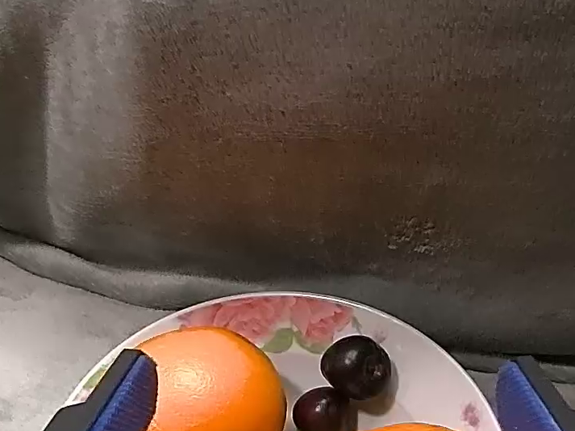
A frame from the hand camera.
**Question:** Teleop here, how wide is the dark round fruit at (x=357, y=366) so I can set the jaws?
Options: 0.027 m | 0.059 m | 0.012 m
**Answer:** 0.027 m

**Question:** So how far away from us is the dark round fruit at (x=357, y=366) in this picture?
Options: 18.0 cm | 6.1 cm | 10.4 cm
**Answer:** 18.0 cm

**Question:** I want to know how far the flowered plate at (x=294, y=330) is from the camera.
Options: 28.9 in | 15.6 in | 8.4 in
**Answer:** 8.4 in

